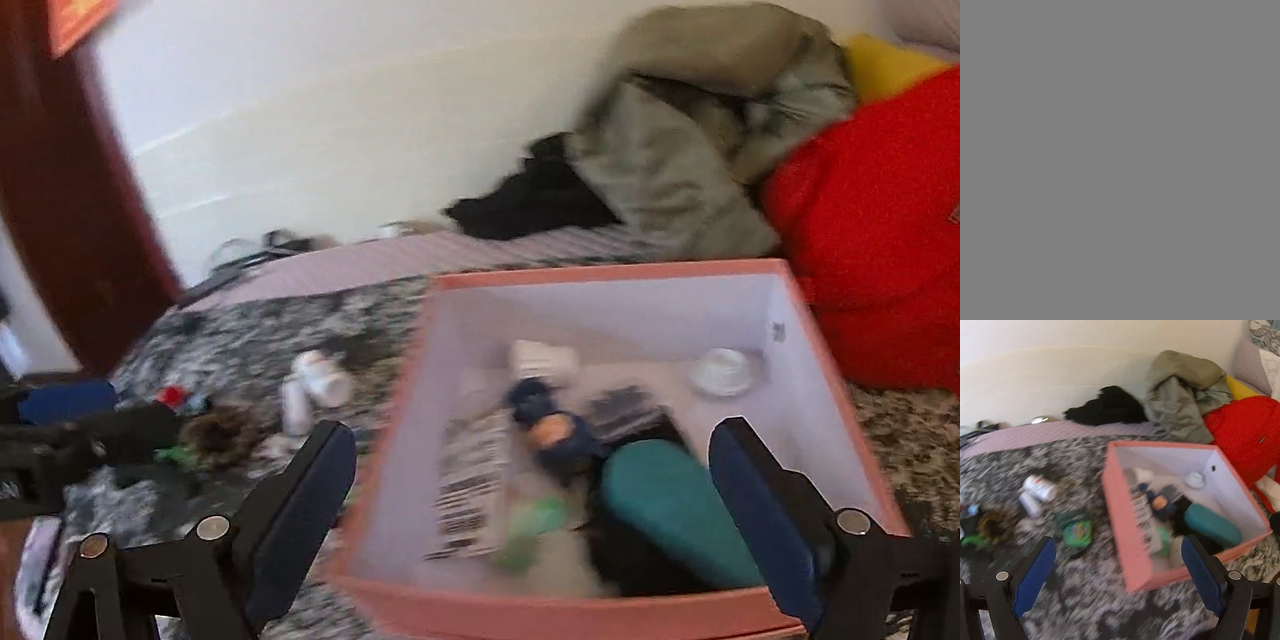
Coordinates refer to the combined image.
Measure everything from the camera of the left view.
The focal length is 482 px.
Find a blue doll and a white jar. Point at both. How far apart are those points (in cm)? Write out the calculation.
Blue doll: at (556, 428), depth ≈ 39.6 cm
White jar: at (544, 360), depth ≈ 46.7 cm
Gap across the image ≈ 5.0 cm
Depth gap = 46.7 - 39.6 = 7.1 cm
Straight-line distance = √(gap across the image² + depth gap²) = √(5.0² + 7.1²) = 8.7 cm
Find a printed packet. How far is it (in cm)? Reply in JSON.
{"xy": [469, 482], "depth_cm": 37.1}
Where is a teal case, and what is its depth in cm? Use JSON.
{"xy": [668, 506], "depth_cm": 29.5}
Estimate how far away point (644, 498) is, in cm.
30.4
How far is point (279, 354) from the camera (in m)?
0.598
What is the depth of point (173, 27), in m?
0.665
